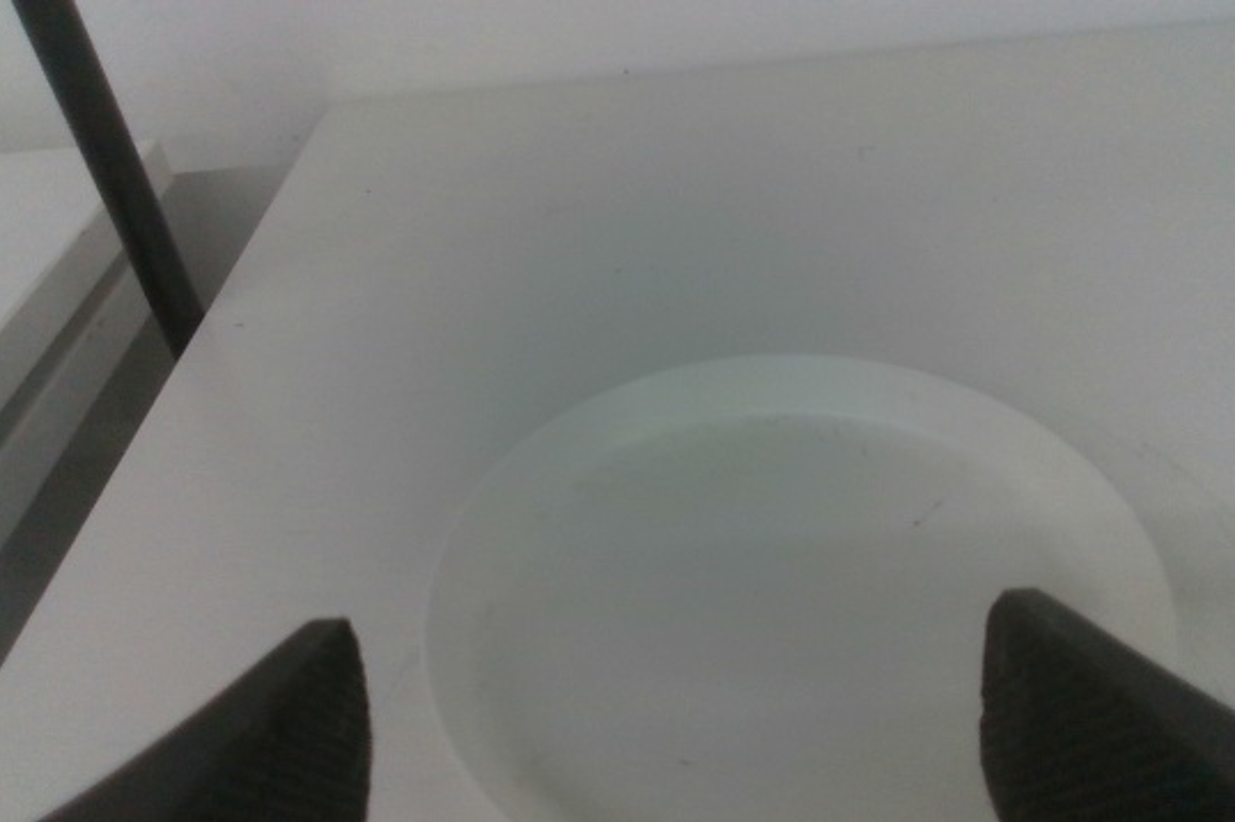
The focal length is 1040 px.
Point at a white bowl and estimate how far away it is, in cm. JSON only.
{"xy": [797, 600], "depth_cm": 27.8}
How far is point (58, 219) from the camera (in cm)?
52.2
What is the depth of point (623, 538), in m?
0.304
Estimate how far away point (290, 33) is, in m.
0.603
